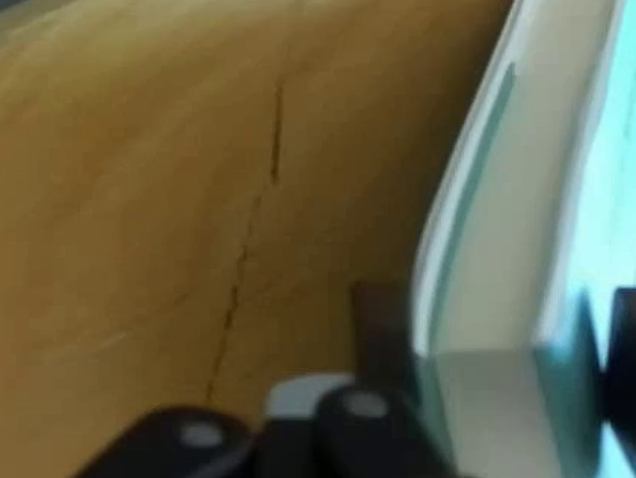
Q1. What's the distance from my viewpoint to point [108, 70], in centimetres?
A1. ~21.8 centimetres

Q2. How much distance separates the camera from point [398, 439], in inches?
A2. ~4.7 inches

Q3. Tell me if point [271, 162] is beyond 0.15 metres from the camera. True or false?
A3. true

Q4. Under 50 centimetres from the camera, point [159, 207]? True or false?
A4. true

